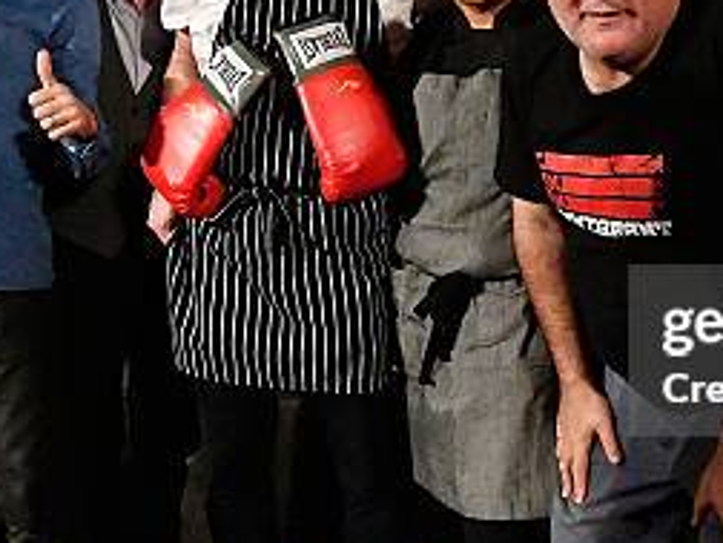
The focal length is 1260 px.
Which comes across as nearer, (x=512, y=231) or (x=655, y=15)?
(x=655, y=15)

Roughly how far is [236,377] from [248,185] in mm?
341

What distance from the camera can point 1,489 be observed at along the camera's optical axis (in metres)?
2.36

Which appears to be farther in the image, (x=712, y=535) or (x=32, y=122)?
(x=32, y=122)

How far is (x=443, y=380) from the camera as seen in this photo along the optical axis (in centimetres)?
225

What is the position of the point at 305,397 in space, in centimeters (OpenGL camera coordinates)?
(-10, -23, -235)

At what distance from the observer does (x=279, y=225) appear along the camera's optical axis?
2.27m

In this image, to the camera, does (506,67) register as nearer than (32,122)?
Yes

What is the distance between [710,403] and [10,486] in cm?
126

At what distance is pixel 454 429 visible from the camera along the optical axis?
2.22 metres

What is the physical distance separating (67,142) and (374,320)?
62cm

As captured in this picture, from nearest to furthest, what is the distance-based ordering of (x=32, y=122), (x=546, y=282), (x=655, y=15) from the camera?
1. (x=655, y=15)
2. (x=546, y=282)
3. (x=32, y=122)

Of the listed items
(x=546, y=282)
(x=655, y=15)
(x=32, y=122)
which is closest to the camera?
(x=655, y=15)

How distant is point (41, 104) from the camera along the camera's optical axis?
7.16ft

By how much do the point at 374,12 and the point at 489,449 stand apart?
2.61 feet

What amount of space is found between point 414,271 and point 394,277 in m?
0.05

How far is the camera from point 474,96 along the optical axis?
2166mm

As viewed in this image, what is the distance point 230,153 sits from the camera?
227 cm

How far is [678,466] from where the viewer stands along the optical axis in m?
1.83

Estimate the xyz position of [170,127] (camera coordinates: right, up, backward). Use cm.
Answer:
(-33, 25, -220)

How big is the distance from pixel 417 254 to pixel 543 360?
29cm

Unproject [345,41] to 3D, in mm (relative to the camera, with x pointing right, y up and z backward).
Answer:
(-27, 393, -2145)

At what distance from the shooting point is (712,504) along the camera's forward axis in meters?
1.76
